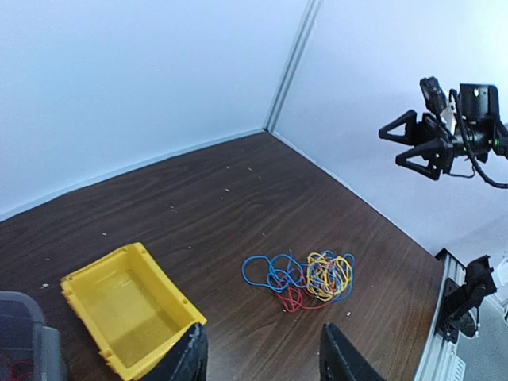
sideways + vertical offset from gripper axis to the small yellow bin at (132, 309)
left 184 mm / down 193 mm

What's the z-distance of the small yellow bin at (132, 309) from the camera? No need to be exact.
approx. 328 mm

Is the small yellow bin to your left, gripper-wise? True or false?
true

